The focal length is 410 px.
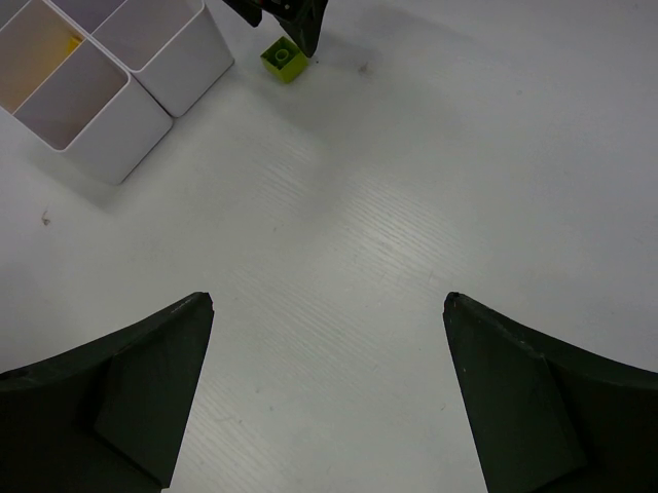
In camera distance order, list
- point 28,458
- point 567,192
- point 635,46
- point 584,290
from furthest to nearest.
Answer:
point 635,46, point 567,192, point 584,290, point 28,458

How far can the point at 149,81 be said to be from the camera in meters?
0.36

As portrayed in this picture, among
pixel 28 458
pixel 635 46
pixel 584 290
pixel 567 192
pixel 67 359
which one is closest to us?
pixel 28 458

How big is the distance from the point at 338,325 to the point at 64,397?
25.8cm

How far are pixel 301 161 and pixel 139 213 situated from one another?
0.17 meters

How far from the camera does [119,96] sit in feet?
1.14

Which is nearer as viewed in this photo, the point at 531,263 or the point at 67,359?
the point at 67,359

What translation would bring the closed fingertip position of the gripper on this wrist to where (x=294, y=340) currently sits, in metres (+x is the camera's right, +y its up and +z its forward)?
(-0.024, -0.055, 0.172)

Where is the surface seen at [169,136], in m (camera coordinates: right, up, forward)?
(-0.160, 0.112, 0.413)

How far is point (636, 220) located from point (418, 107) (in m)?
0.19

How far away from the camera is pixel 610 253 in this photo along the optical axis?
29.5 cm

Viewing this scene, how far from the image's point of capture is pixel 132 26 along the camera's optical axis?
1.207ft

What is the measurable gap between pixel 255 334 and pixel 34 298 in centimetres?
23.1

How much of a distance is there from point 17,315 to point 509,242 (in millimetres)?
448

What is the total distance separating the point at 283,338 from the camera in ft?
1.06

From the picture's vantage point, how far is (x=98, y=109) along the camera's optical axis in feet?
1.27

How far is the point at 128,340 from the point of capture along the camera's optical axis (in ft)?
0.32

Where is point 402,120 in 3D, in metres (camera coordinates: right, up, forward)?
(0.069, 0.112, 0.364)

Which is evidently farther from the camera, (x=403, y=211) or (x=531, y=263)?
(x=403, y=211)

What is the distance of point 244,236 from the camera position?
1.179 ft

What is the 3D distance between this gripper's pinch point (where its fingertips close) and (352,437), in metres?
0.18

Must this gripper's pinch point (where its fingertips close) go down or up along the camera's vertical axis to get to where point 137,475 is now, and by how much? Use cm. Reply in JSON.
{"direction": "down", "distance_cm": 3.3}

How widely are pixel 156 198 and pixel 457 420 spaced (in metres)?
0.33

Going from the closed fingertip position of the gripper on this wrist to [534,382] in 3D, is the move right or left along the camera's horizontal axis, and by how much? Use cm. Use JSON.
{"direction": "right", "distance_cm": 4.3}

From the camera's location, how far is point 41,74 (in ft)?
1.25

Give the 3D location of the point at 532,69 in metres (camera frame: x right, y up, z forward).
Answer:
(0.182, 0.155, 0.354)

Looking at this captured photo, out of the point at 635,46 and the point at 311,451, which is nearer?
the point at 311,451
